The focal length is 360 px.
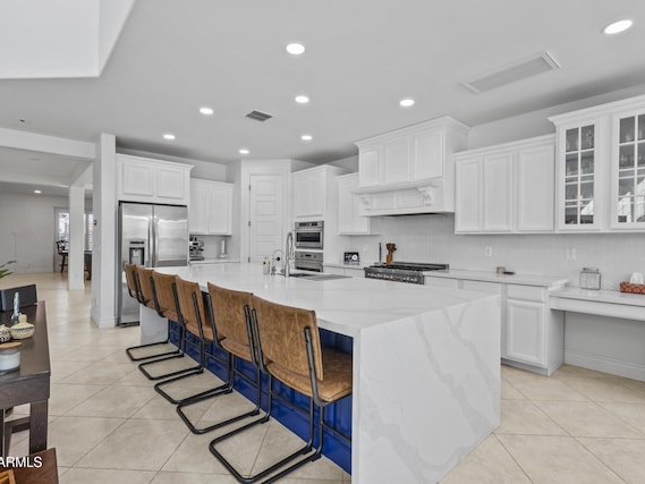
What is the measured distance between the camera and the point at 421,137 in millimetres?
4217

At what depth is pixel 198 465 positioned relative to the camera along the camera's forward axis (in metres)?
1.92

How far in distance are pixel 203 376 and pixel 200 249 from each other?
339 centimetres

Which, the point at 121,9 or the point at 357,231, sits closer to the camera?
the point at 121,9

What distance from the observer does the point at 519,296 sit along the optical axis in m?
3.33

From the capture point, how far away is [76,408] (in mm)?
2528

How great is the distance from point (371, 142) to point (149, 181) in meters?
3.20

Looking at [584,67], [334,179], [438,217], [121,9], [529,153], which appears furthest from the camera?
[334,179]

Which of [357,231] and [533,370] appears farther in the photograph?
[357,231]

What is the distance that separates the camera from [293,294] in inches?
88.9

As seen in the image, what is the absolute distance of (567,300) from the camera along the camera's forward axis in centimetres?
312

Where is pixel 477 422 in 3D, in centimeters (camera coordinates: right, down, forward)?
(91, 105, 210)

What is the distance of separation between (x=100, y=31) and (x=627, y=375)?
5.40 metres

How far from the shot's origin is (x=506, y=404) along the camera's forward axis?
8.72ft

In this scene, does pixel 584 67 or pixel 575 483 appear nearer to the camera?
pixel 575 483

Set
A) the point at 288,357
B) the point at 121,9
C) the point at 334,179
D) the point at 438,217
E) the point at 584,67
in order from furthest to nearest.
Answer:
1. the point at 334,179
2. the point at 438,217
3. the point at 584,67
4. the point at 121,9
5. the point at 288,357

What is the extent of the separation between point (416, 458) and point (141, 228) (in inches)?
180

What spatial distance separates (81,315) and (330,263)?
3.93 m

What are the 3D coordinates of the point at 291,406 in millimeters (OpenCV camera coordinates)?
(-182, 983, 2153)

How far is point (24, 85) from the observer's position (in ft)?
10.7

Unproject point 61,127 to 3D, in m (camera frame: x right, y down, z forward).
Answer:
(-3.20, -1.41, 4.44)

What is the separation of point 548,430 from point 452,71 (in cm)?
271

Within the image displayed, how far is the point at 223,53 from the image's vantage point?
2.71 m
